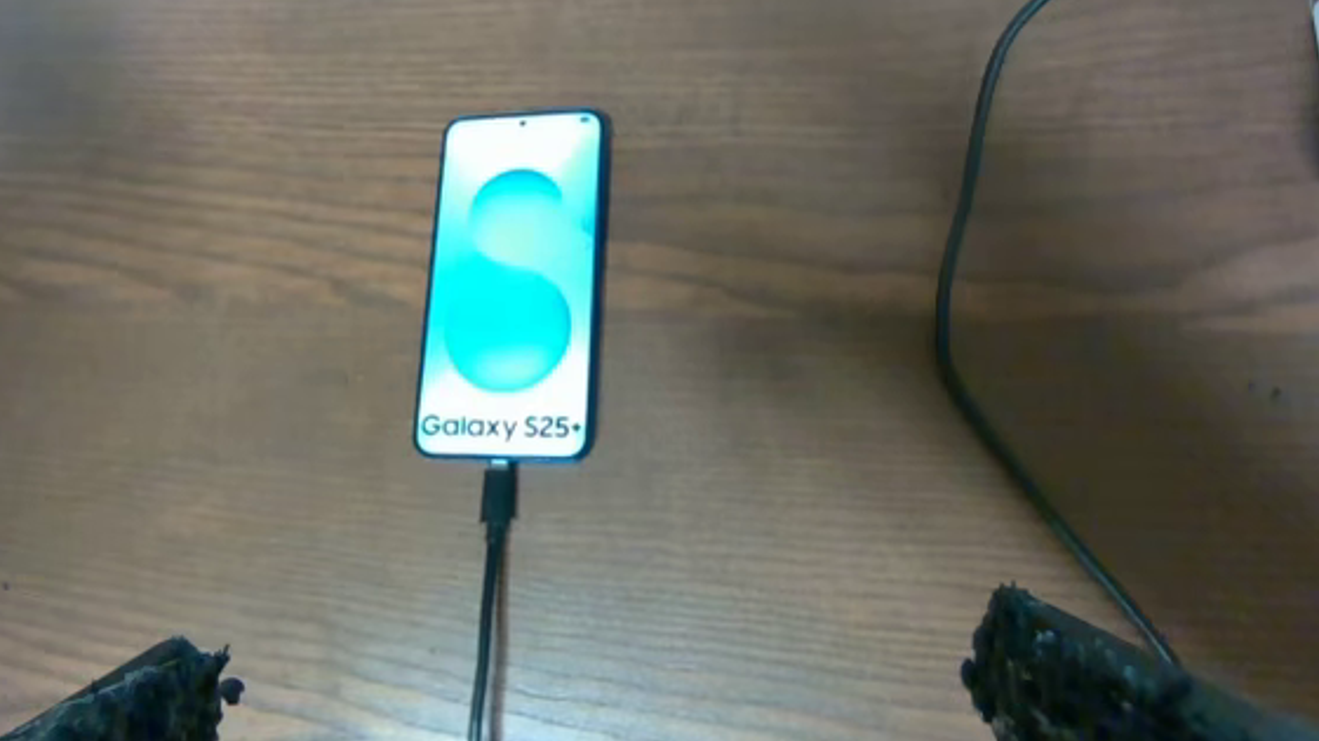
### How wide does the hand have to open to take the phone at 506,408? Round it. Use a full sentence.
The real-world width of the phone at 506,408 is close to 0.08 meters.

